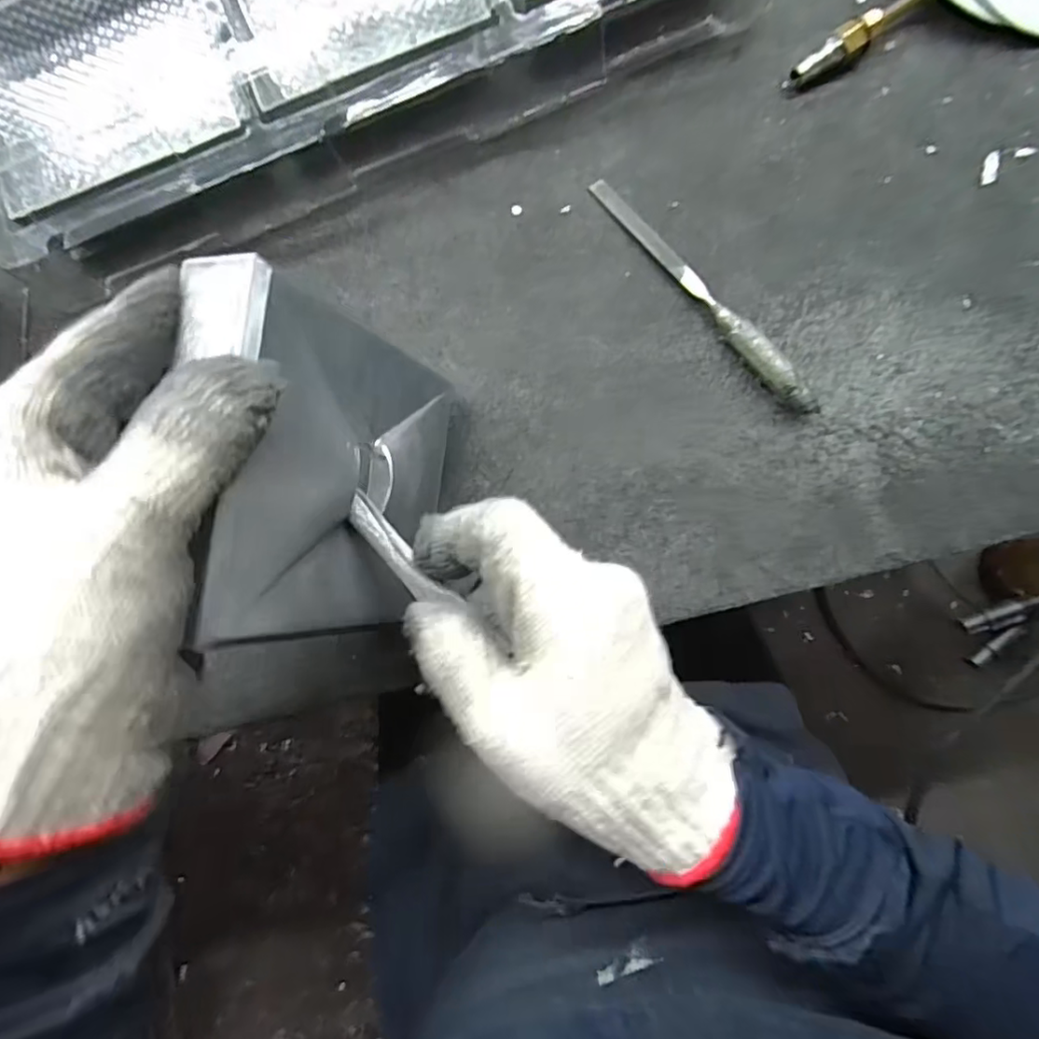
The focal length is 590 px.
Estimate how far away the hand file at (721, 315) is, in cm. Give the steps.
Edge pixels: (602, 180), (812, 412)
Actual size ≈ 17.2 cm
Size in pixels = √((812 - 602)² + (412 - 180)²) = 313 px
Depth = focal length × actual size / size in pixels = 590 × 17.2 / 313 = 32.4 cm
